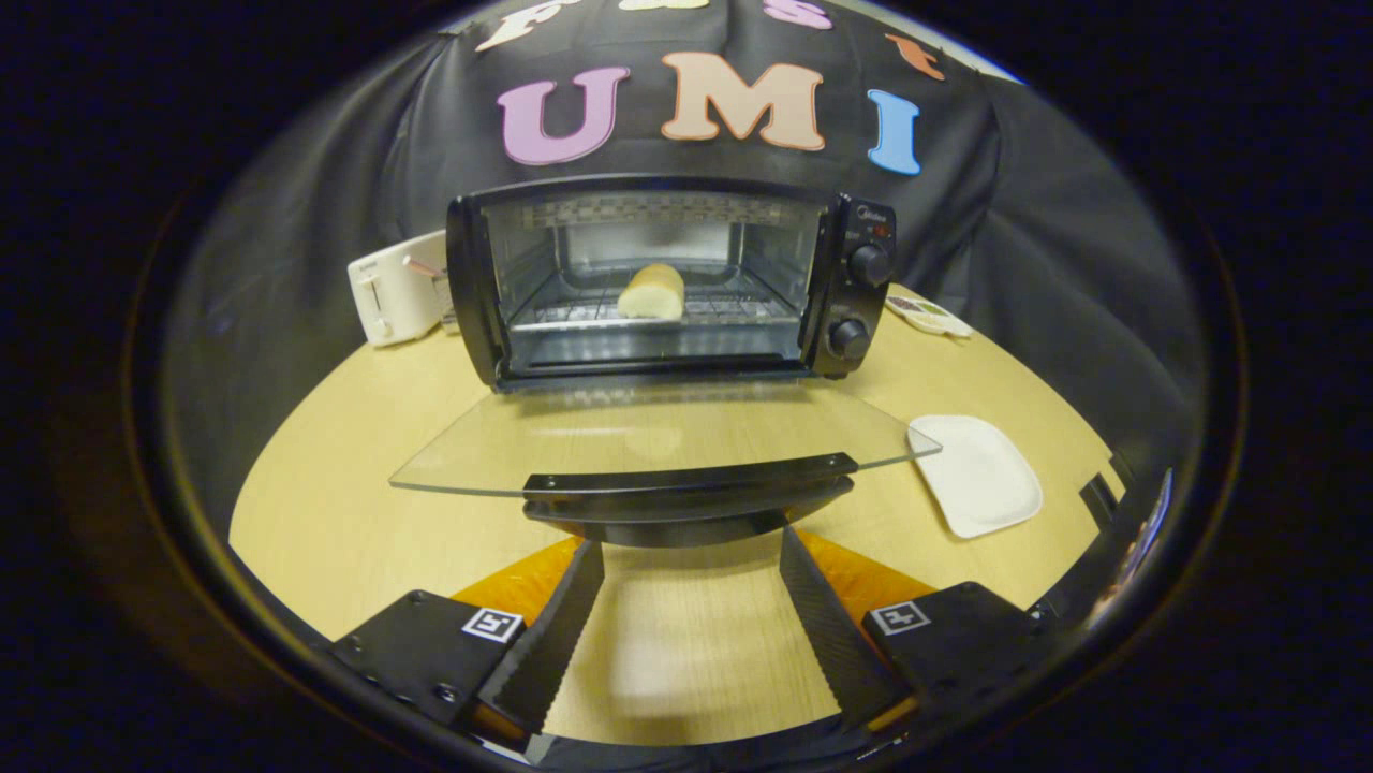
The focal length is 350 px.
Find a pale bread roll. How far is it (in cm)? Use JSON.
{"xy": [655, 293], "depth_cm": 24.3}
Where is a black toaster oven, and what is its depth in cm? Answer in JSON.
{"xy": [812, 315], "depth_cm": 27.7}
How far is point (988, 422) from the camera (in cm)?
29.4
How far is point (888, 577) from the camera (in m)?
0.093
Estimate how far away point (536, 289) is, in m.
0.297
